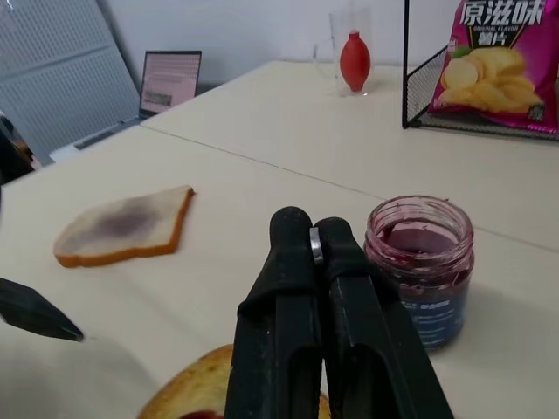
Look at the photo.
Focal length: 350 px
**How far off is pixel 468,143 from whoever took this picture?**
38.7 cm

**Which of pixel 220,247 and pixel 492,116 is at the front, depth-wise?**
pixel 220,247

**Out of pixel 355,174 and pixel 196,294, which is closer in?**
pixel 196,294

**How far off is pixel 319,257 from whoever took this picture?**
8.2 cm

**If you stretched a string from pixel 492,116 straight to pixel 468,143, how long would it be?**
4.5 cm

